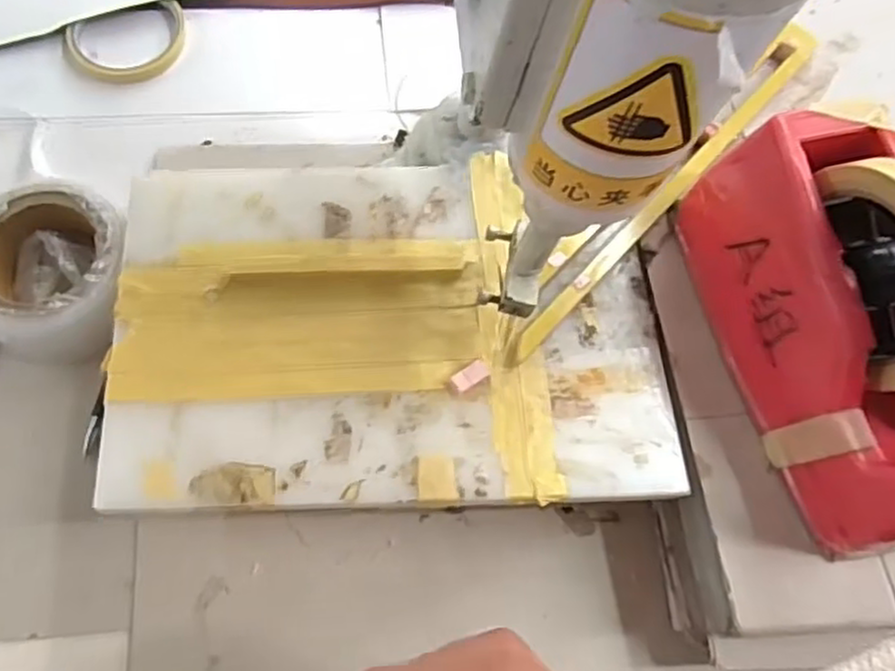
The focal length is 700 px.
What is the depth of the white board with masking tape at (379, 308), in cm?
38.8
